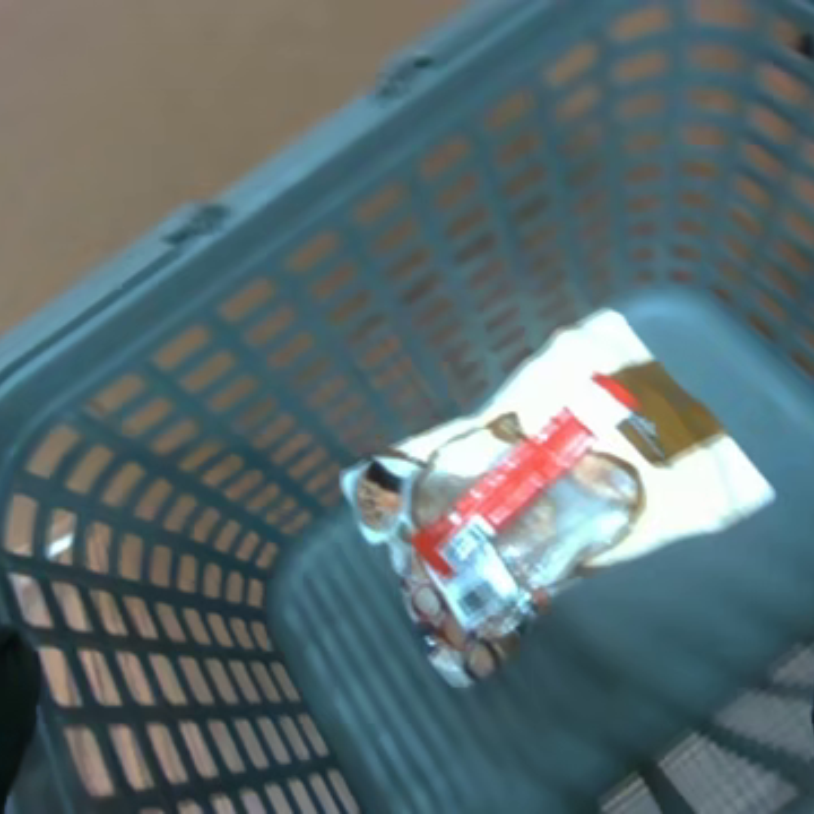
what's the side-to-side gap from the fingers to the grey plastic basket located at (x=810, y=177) For the grey plastic basket located at (x=810, y=177): 18.7cm right.
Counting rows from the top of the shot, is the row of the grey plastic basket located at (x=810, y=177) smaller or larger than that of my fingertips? The row number is smaller for the grey plastic basket located at (x=810, y=177).
